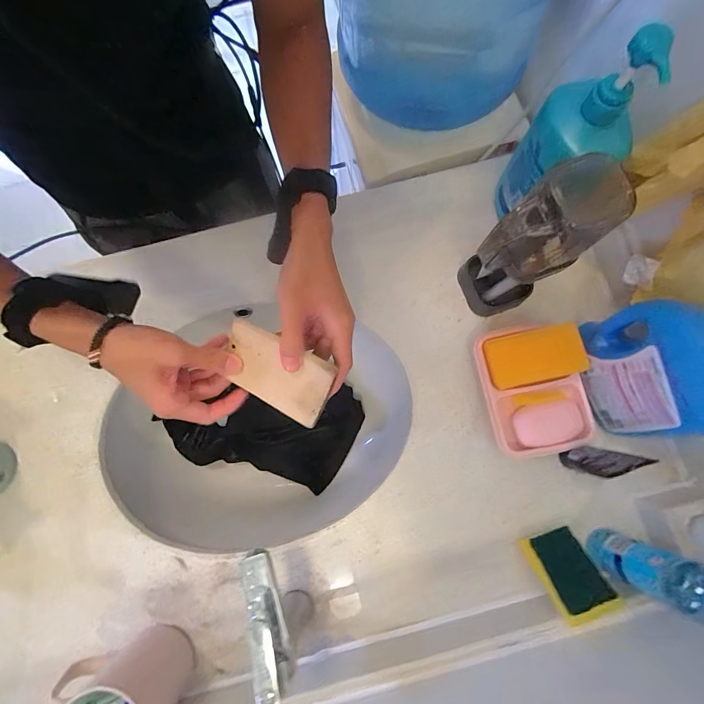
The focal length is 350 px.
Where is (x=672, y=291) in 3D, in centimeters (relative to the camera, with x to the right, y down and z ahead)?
(34.2, -6.4, 36.8)

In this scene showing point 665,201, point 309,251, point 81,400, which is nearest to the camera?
point 309,251

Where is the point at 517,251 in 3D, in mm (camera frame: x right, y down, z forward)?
(175, -107, 367)

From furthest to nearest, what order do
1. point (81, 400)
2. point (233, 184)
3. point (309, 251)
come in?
point (233, 184)
point (81, 400)
point (309, 251)

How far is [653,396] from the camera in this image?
1.136ft

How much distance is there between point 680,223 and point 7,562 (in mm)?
849

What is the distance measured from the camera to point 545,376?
382mm

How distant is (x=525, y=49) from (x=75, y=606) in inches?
33.63

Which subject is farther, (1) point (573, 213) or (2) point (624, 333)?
(2) point (624, 333)

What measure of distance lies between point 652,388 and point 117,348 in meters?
0.50

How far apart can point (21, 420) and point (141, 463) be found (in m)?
0.16

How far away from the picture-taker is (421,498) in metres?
0.45

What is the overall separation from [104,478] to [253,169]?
0.50m

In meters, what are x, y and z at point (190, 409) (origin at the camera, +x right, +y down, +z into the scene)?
(-0.154, 0.055, 0.328)

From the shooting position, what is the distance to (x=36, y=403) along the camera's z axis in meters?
0.47

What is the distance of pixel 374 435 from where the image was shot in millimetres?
590

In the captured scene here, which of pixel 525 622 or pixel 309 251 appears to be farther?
pixel 525 622

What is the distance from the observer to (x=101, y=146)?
1.529 ft

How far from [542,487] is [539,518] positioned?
0.123ft

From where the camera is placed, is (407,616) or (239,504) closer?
(407,616)

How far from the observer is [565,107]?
0.35m

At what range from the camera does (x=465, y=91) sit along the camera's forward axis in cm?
45.2

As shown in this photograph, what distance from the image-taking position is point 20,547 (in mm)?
431
